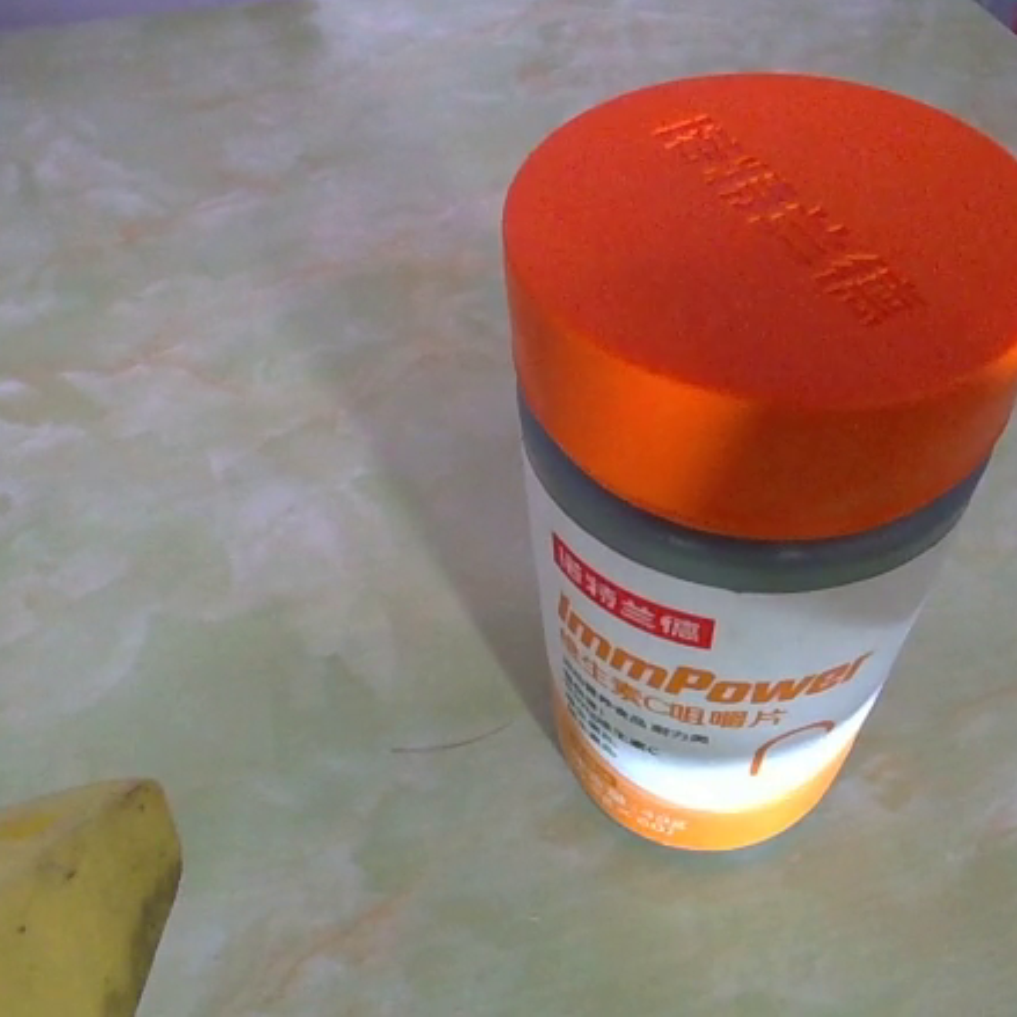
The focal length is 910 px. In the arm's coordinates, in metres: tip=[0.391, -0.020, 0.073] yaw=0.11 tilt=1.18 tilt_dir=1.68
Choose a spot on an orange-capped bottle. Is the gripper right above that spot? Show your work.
Orange-capped bottle: pixel (763, 439)
Where the gripper would land: (626, 973)
Gap right in the image ≈ 0.011 m
Gap up in the image ≈ 0.013 m
Image right, in the arm's axes = (cos(yaw), sin(yaw)) = (cos(0.11), sin(0.11)) = (0.994, 0.110)
Image up, in the arm's axes = (-sin(yaw), cos(yaw)) = (-0.110, 0.994)
Move = gap right × image right + gap up × image up = 0.011 × (0.994, 0.110) + 0.013 × (-0.110, 0.994) = (0.010, 0.014) m
Target = tip + move = (0.391, -0.020) + (0.010, 0.014) = (0.401, -0.006) m
Distance to move = √(0.010² + 0.014²) = 0.017 m
Lined up (within 0.02 m)? 0.017 < 0.02, so yes
